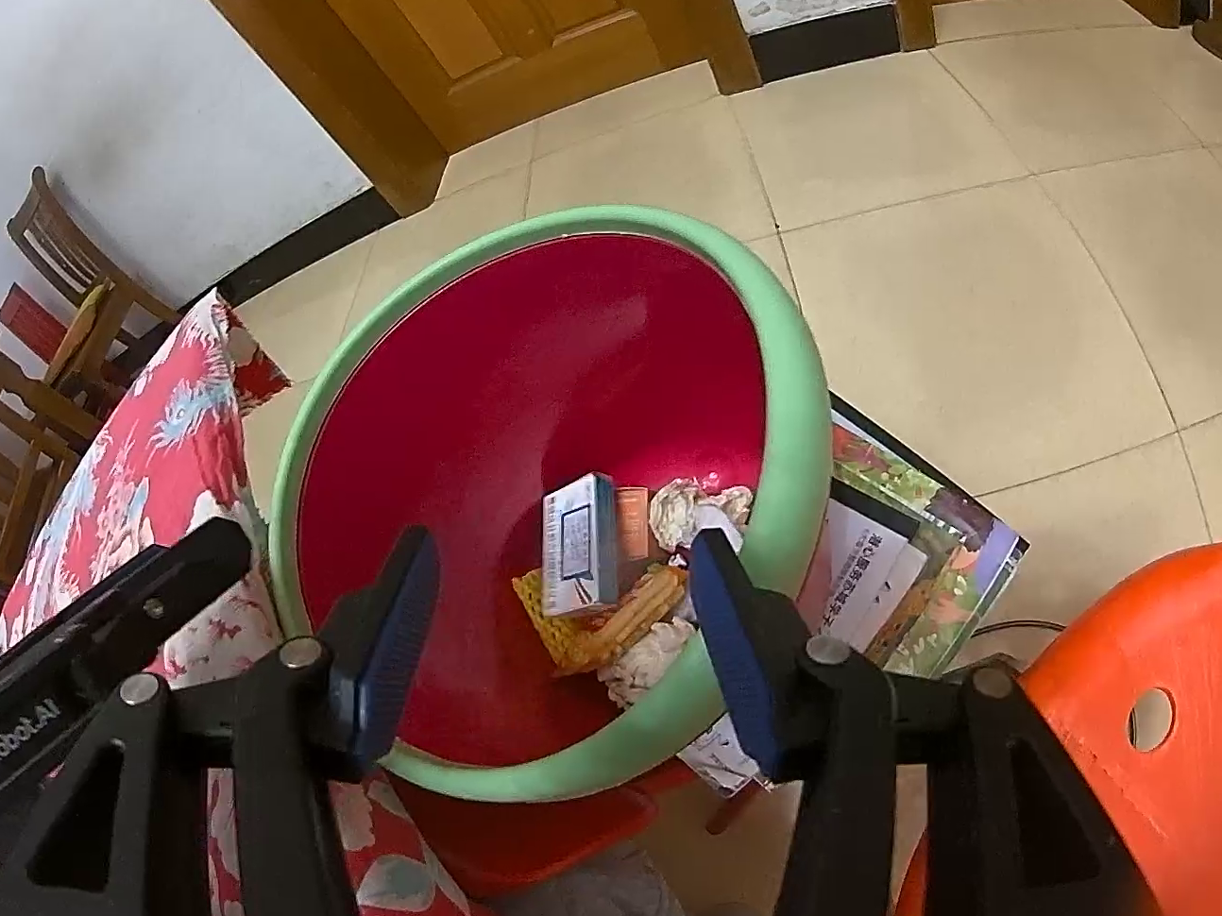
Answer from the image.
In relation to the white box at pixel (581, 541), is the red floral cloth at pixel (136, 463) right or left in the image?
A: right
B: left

B: left

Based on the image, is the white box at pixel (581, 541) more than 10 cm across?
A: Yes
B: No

B: No

